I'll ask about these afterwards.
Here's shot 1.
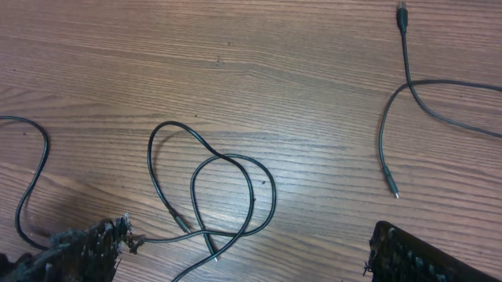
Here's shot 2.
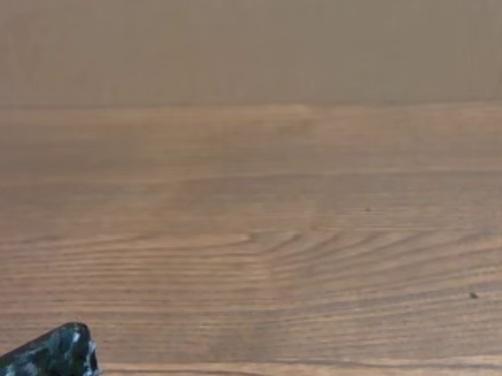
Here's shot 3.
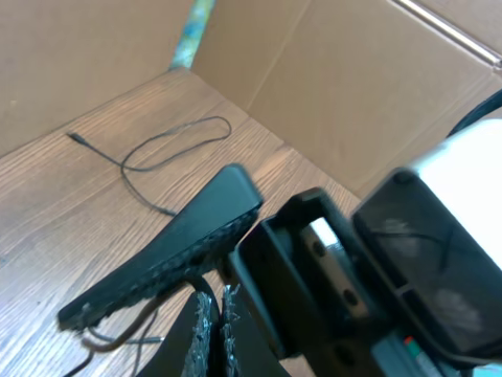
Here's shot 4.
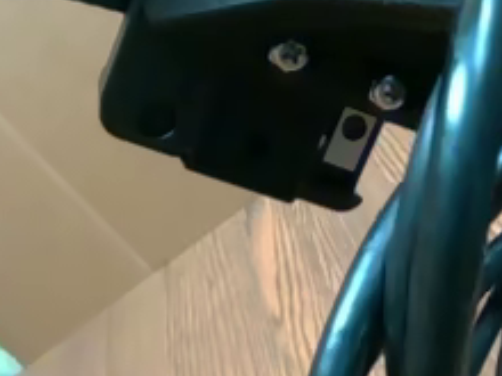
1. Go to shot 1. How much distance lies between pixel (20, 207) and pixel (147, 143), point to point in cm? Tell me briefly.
Straight line: 20.3 cm.
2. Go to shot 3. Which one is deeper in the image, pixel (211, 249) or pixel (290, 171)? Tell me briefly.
Probably pixel (290, 171).
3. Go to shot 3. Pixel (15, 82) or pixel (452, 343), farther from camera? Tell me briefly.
Pixel (15, 82) is farther.
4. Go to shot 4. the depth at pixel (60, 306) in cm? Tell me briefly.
I'd estimate 95.2 cm.
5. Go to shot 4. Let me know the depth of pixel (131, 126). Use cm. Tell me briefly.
About 14.8 cm.
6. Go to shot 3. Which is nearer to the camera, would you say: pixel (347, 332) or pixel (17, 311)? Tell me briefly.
pixel (347, 332)
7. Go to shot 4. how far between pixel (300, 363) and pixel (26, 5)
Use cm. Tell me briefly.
Best guess: 47.7 cm.
